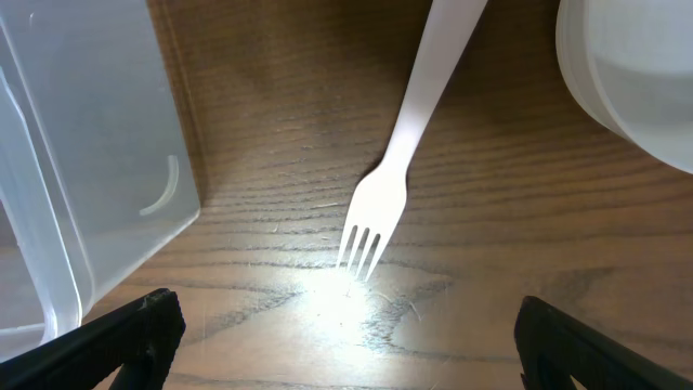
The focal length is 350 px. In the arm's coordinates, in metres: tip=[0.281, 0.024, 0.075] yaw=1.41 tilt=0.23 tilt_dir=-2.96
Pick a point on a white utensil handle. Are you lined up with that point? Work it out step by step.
White utensil handle: pixel (441, 36)
Going straight down, the gripper lands at: (357, 226)
Offset right in the image ≈ 0.035 m
Offset up in the image ≈ 0.089 m
Image right, in the arm's axes = (cos(yaw), sin(yaw)) = (cos(1.41), sin(1.41)) = (0.160, 0.987)
Image up, in the arm's axes = (-sin(yaw), cos(yaw)) = (-0.987, 0.160)
Move = offset right × image right + offset up × image up = 0.035 × (0.160, 0.987) + 0.089 × (-0.987, 0.160) = (-0.082, 0.049) m
Target = tip + move = (0.281, 0.024) + (-0.082, 0.049) = (0.199, 0.073) m
Length of the move = √((-0.082)² + 0.049²) = 0.096 m
Lined up (within 0.02 m)? 0.096 ≥ 0.02, so no
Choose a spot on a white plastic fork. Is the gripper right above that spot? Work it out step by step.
White plastic fork: pixel (376, 207)
Going straight down, the gripper lands at: (357, 226)
Offset right in the image ≈ 0.009 m
Offset up in the image ≈ 0.012 m
Image right, in the arm's axes = (cos(yaw), sin(yaw)) = (cos(1.41), sin(1.41)) = (0.160, 0.987)
Image up, in the arm's axes = (-sin(yaw), cos(yaw)) = (-0.987, 0.160)
Move = offset right × image right + offset up × image up = 0.009 × (0.160, 0.987) + 0.012 × (-0.987, 0.160) = (-0.010, 0.011) m
Target = tip + move = (0.281, 0.024) + (-0.010, 0.011) = (0.271, 0.035) m
Length of the move = √((-0.010)² + 0.011²) = 0.015 m
Lined up (within 0.02 m)? 0.015 < 0.02, so yes
